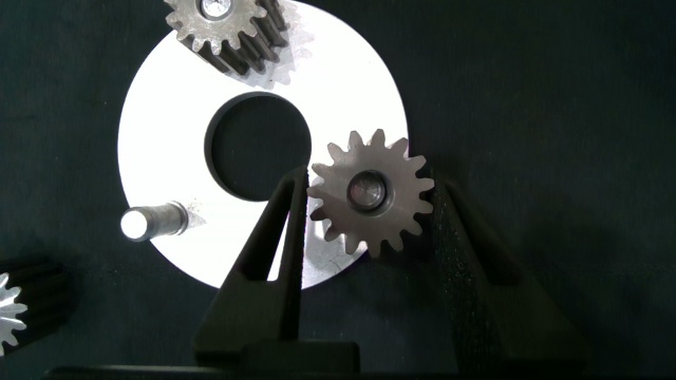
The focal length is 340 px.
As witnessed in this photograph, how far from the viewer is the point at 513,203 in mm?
157

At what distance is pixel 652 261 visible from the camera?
153 mm

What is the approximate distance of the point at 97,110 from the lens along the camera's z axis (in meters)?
0.17

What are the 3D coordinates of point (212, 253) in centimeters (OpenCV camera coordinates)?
(-5.8, 3.0, 15.8)

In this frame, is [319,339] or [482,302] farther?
[319,339]

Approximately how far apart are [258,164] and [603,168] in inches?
6.23

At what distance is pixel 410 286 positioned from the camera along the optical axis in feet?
0.52

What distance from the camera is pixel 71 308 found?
0.17 metres

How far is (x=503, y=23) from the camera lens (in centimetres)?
15.6

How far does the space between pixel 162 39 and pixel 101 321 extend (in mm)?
144

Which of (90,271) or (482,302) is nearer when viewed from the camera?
(482,302)

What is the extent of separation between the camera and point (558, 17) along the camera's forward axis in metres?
0.15

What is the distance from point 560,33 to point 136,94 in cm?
19.7

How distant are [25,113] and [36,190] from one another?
39mm

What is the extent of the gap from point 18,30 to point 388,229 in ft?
0.69

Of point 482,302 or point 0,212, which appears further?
point 0,212

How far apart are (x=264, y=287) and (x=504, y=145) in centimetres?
13.0

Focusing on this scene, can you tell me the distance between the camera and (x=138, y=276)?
0.554 feet

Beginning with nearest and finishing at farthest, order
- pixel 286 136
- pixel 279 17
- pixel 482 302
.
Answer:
pixel 482 302
pixel 279 17
pixel 286 136

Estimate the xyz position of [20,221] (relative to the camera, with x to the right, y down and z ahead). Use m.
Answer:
(-0.162, 0.016, 0.174)

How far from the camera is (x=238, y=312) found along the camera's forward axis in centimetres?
7.1

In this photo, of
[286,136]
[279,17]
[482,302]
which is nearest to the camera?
[482,302]

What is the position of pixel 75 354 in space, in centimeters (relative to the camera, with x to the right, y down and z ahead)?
(-13.3, 8.4, 17.2)
